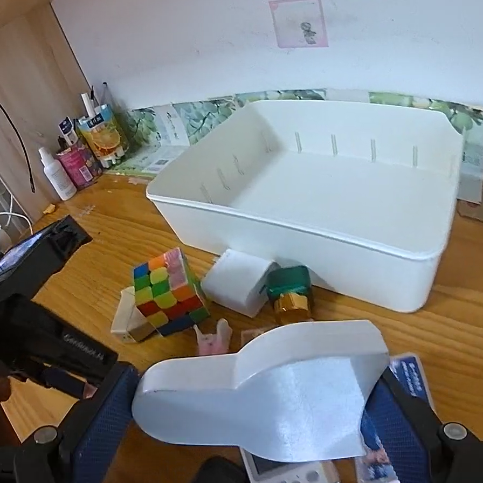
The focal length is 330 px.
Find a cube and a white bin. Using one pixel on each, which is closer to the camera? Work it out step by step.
Cube: pixel (170, 296), depth ≈ 29.3 cm
White bin: pixel (346, 191), depth ≈ 39.6 cm
Compare the depths: 29.3 < 39.6
Closer: cube
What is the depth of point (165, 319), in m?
0.31
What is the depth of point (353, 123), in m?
0.40
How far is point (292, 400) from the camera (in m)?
0.10
